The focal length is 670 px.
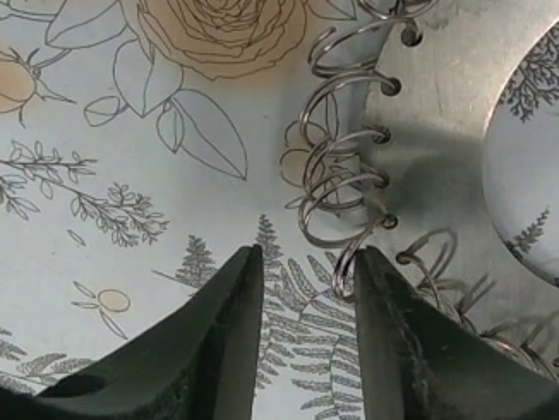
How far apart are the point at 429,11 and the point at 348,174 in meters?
0.04

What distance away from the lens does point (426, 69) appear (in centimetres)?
13.9

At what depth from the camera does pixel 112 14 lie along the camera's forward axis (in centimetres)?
14.1

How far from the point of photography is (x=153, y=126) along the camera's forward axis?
0.15 m

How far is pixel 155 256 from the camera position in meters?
0.17

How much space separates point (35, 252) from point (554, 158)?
0.13 metres

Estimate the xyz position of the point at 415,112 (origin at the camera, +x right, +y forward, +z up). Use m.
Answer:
(0.030, 0.145, 0.021)

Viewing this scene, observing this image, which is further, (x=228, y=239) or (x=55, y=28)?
(x=228, y=239)

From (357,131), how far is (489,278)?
0.172 feet

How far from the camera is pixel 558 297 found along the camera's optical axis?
6.59 inches

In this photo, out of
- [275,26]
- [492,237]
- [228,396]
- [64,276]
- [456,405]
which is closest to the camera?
[456,405]

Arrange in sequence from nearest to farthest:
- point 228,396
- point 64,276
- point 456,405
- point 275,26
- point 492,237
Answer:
1. point 456,405
2. point 228,396
3. point 275,26
4. point 492,237
5. point 64,276

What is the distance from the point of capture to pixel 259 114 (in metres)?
0.15

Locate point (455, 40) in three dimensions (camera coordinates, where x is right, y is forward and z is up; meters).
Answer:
(0.036, 0.134, 0.035)

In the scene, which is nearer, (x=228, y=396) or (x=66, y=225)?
(x=228, y=396)

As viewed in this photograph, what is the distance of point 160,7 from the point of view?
0.456 feet

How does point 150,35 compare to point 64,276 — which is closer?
point 150,35

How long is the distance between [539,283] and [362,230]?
0.05 meters

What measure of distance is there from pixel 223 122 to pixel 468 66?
0.181 feet

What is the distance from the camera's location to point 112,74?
0.486ft

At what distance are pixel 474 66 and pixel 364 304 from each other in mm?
54

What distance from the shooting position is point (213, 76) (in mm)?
146

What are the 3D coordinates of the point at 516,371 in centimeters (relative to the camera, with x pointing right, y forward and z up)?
(2.9, 8.1, -2.0)
